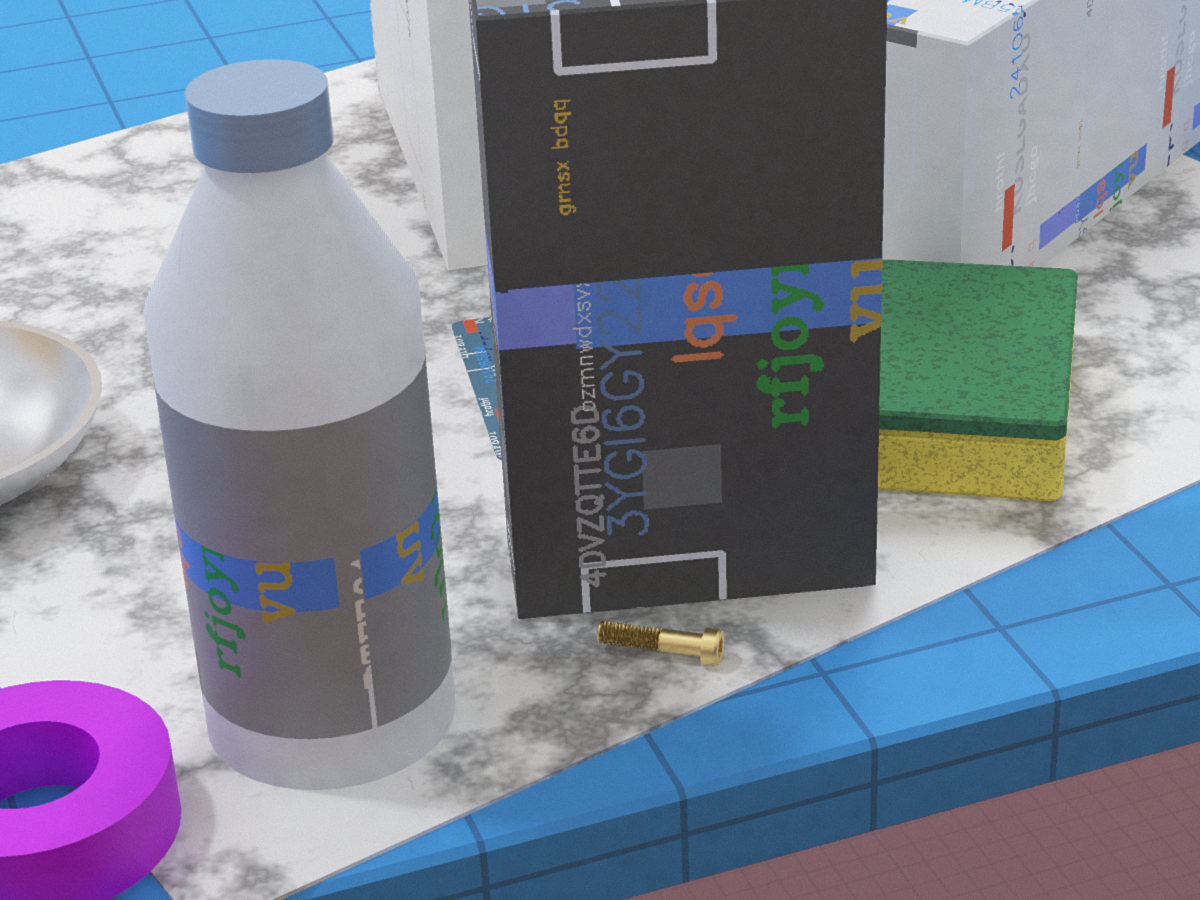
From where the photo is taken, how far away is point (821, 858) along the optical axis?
1786mm

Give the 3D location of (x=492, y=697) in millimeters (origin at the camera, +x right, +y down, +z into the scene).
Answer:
(-26, 61, 609)

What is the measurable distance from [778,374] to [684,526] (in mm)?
48

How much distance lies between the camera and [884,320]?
2.338 feet

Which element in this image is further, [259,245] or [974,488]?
[974,488]

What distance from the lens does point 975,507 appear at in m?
0.67

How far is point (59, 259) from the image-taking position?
0.83 m

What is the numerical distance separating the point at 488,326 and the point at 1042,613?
219mm

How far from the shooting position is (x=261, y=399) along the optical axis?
526 mm

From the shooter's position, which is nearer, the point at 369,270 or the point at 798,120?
the point at 369,270

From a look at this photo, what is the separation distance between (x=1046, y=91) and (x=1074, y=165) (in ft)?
0.13

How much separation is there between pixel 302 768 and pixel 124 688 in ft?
0.21

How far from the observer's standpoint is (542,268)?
58.6 centimetres

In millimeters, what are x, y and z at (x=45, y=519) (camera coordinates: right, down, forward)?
(-153, 19, 688)

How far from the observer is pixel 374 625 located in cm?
56.2

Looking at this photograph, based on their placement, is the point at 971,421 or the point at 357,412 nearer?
the point at 357,412

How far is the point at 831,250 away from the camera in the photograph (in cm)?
59.1
